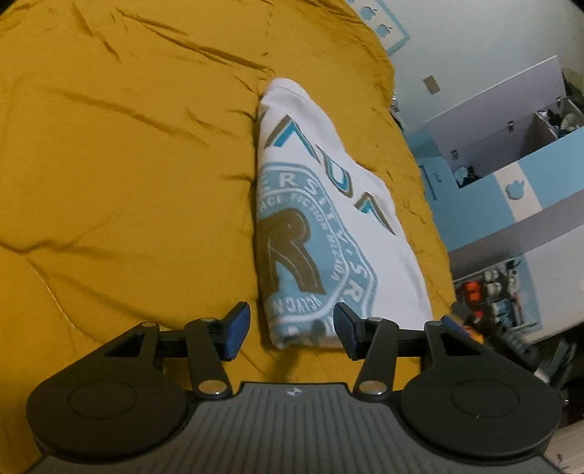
Q1. Does point (x=302, y=212) fall at a range of less than 480 millimeters from the camera? Return a boolean.
A1. True

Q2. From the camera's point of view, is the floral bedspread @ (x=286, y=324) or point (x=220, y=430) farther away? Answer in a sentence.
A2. I can't see the floral bedspread here.

Q3. Is there a mustard bedspread in view? Return a boolean.
A3. True

